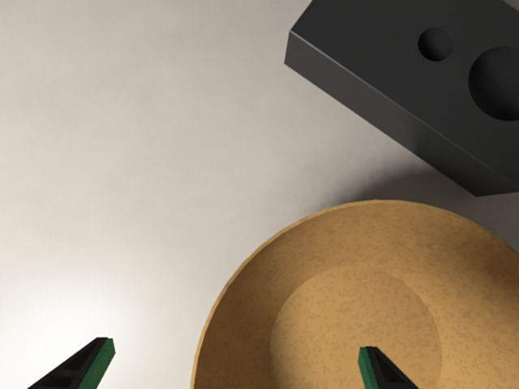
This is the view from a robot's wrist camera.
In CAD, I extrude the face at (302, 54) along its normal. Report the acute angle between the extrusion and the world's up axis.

90 deg

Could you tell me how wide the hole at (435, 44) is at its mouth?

1.8 cm

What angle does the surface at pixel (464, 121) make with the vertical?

90 deg

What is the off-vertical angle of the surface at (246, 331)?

39 deg

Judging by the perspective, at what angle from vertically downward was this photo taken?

5 deg

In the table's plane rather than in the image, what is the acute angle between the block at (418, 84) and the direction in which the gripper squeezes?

34 deg

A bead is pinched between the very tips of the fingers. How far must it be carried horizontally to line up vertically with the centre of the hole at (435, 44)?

16.1 cm

